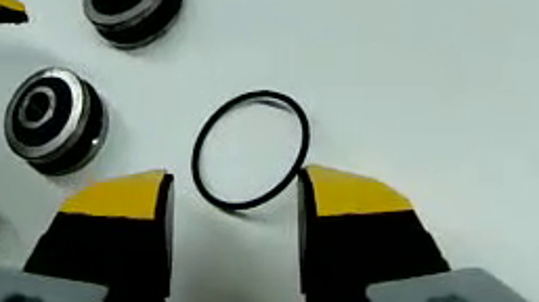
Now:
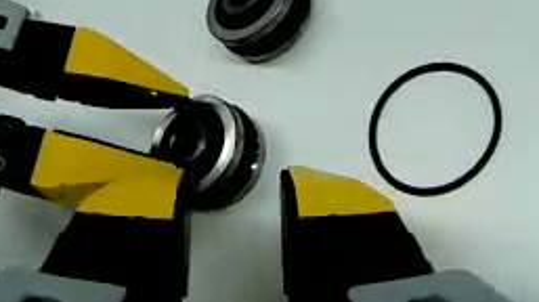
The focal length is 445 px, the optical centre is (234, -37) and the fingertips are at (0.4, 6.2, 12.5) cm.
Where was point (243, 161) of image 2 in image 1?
[85, 135]
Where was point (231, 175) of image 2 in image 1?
[71, 146]
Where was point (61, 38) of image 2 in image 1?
out of view
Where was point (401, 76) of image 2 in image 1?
[241, 94]
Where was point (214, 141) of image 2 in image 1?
[61, 112]
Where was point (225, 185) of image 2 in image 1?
[63, 154]
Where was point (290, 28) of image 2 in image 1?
[156, 24]
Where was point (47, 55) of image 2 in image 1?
out of view
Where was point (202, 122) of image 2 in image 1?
[54, 92]
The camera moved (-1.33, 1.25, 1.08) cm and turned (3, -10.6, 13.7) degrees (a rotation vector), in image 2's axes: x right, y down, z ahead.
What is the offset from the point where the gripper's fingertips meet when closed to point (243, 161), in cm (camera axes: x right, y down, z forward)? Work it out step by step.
In image 1: (85, 135)
Lens distortion: too large to triangulate
Depth ≈ 14.1 cm
Right of the camera ≈ 0.3 cm
Down from the camera ≈ 6.8 cm
Offset = (right, down, depth) − fingertips = (0.3, 6.8, 14.1) − (0.4, 6.2, 12.5) = (-0.1, 0.6, 1.6) cm
Between the fingers? no
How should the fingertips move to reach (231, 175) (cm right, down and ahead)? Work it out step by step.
In image 1: (71, 146)
Lens distortion: too large to triangulate
Depth ≈ 13.7 cm
Right of the camera ≈ -0.1 cm
Down from the camera ≈ 7.1 cm
Offset = (right, down, depth) − fingertips = (-0.1, 7.1, 13.7) − (0.4, 6.2, 12.5) = (-0.5, 0.9, 1.2) cm
Between the fingers? maybe
